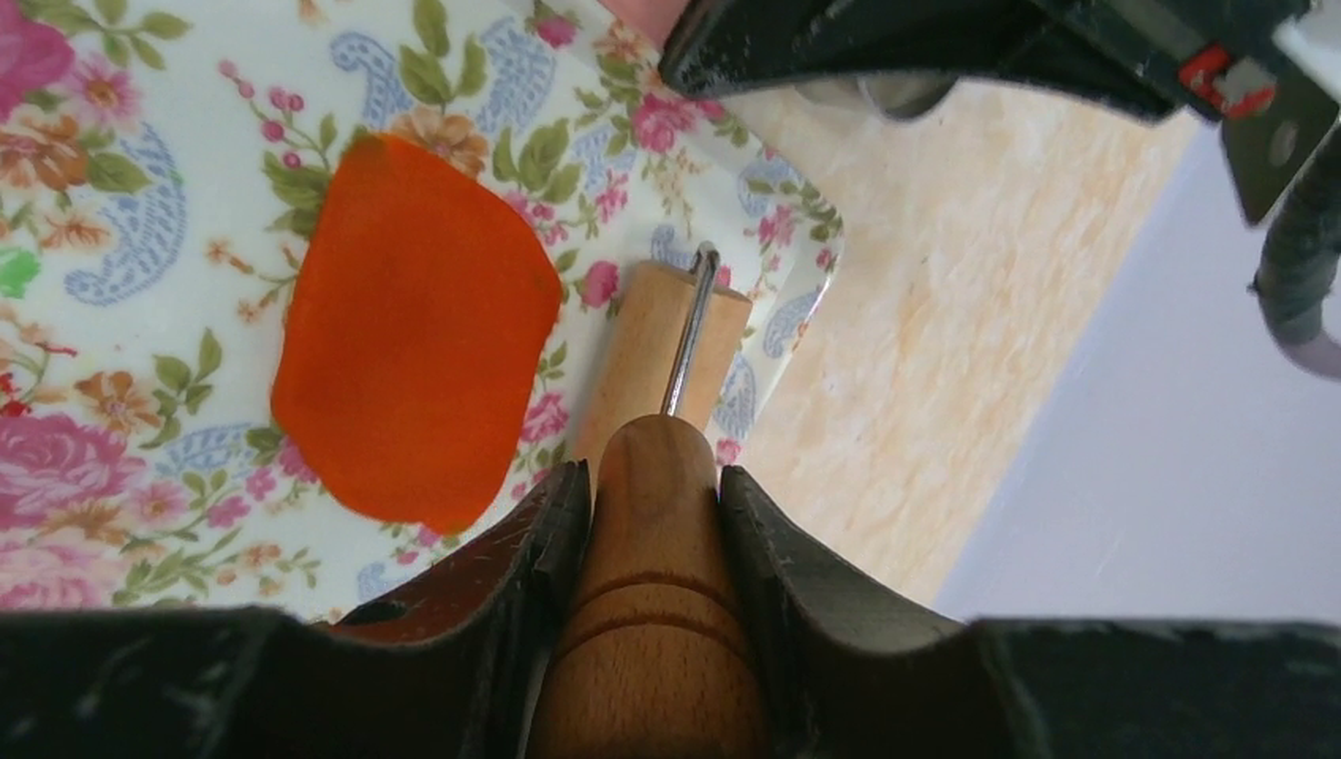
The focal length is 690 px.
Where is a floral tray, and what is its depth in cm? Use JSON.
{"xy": [95, 158], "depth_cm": 13.5}
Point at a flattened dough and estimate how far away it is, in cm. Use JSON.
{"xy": [415, 324], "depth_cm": 18.4}
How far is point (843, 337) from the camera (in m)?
0.331
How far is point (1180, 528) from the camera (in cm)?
49.1
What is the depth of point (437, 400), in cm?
20.1
